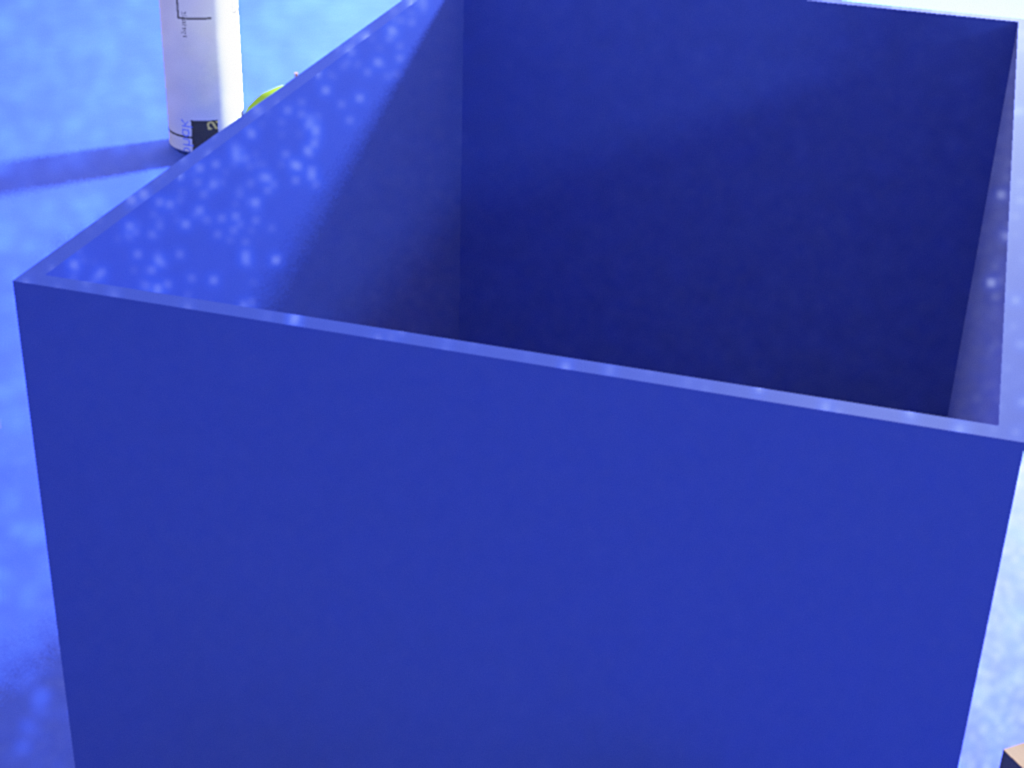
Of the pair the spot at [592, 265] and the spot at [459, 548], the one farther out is the spot at [592, 265].
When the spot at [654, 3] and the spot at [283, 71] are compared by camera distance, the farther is the spot at [283, 71].
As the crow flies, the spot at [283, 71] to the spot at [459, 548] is 95.5 cm.
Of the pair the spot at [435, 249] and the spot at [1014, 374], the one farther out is the spot at [435, 249].
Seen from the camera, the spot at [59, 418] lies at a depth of 44.4 cm.
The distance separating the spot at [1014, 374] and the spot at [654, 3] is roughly 37.6 cm.
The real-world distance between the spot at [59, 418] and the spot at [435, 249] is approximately 34.6 cm.
